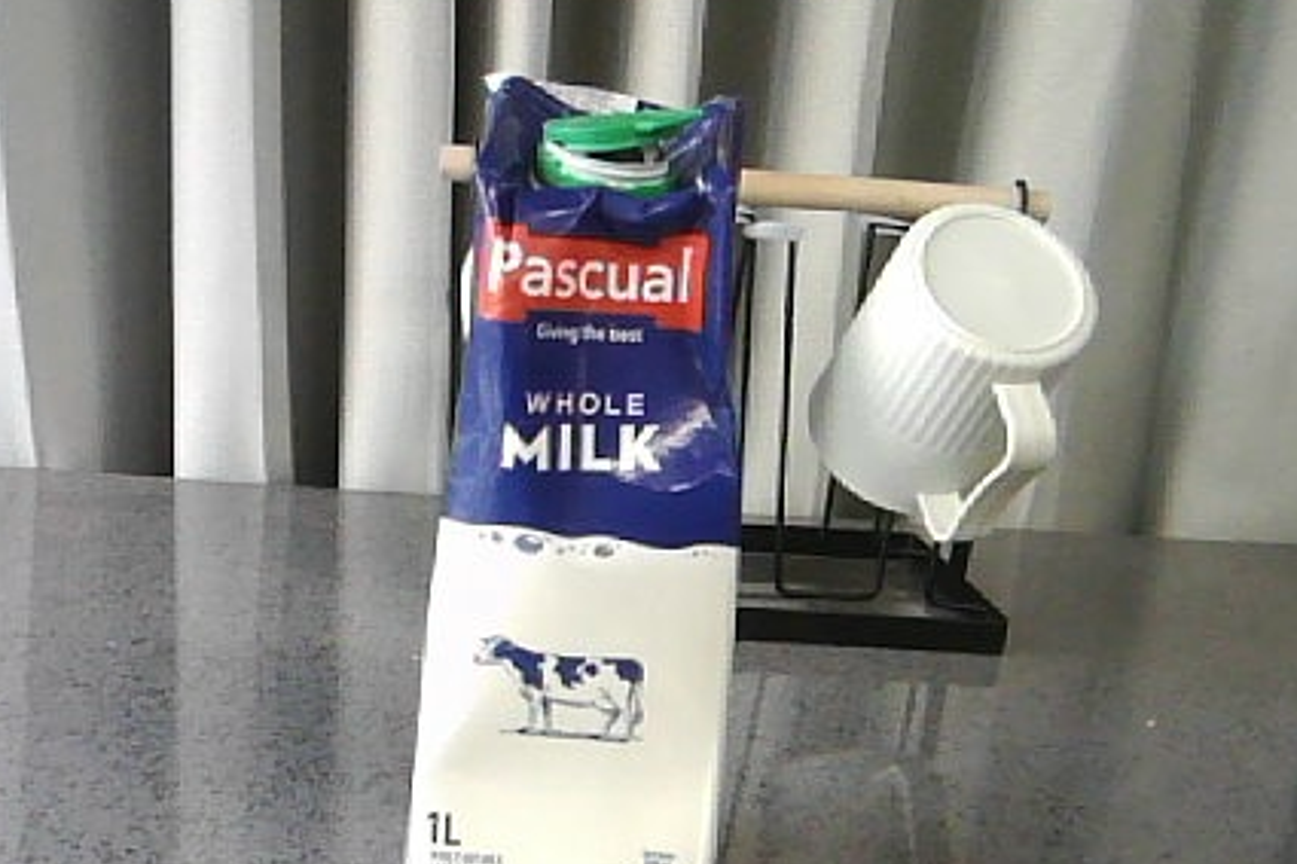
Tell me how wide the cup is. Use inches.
3.3 in

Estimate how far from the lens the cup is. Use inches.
21.4 in

